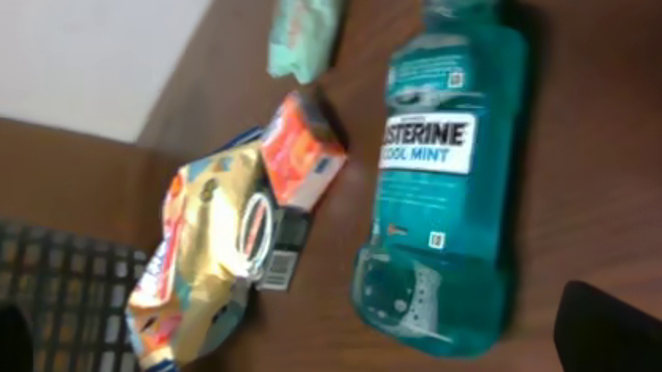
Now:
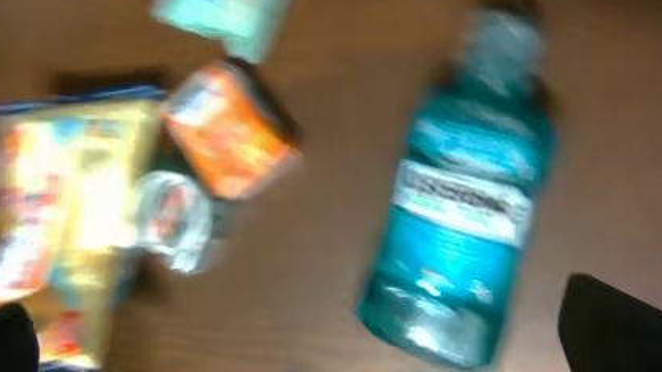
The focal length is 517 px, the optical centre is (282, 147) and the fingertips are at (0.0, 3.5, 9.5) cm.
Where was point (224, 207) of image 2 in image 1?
[281, 213]
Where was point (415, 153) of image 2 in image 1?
[389, 110]
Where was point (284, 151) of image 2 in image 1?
[318, 149]
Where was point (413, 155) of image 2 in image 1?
[389, 112]
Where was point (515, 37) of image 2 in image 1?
out of view
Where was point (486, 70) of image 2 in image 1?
[439, 0]
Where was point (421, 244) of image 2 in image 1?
[387, 200]
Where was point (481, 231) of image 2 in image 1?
[435, 167]
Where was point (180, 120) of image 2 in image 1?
[264, 144]
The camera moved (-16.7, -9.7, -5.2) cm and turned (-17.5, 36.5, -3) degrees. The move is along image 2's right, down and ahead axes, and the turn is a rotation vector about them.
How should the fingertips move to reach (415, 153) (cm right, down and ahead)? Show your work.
Match in image 1: (389, 110)
Lens distortion: small
With the camera's turn undone = (389, 110) rotated by (17.5, -36.5, 3) degrees = (42, -77)
Disparity in x = 42 - 415 = -373 px
Pixels from centre = 42 - 282 = -240 px
Depth = (focal length × move right - pixels from centre × move ahead) / disparity = (517 × (-16.7) - (-240) × (-5.2)) / (-373) = (-8633.9 - 1248) / (-373) = -9881.9 / (-373) = 26.5 cm
Right of the camera = (x - centre x) × depth / focal length = (415 - 282) × 26.5 / 517 = 6.8 cm
Down from the camera = (y - centre y) × depth / focal length = (153 - 147) × 26.5 / 517 = 0.3 cm
From the fingertips = (right, down, depth) - fingertips = (6.8, 0.3, 26.5) - (0.0, 3.5, 9.5) = (6.8, -3.2, 17.0) cm
Is that point where the fingertips would close? no
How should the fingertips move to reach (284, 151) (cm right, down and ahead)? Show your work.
Match in image 1: (318, 149)
Lens distortion: small
With the camera's turn undone = (318, 149) rotated by (17.5, -36.5, 3) degrees = (-54, -44)
Disparity in x = -54 - 284 = -338 px
Pixels from centre = -54 - 282 = -336 px
Depth = (focal length × move right - pixels from centre × move ahead) / disparity = (517 × (-16.7) - (-336) × (-5.2)) / (-338) = (-8633.9 - 1747.2) / (-338) = -10381.1 / (-338) = 30.7 cm
Right of the camera = (x - centre x) × depth / focal length = (284 - 282) × 30.7 / 517 = 0.1 cm
Down from the camera = (y - centre y) × depth / focal length = (151 - 147) × 30.7 / 517 = 0.2 cm
From the fingertips = (right, down, depth) - fingertips = (0.1, 0.2, 30.7) - (0.0, 3.5, 9.5) = (0.1, -3.3, 21.2) cm
Is that point where the fingertips would close? no
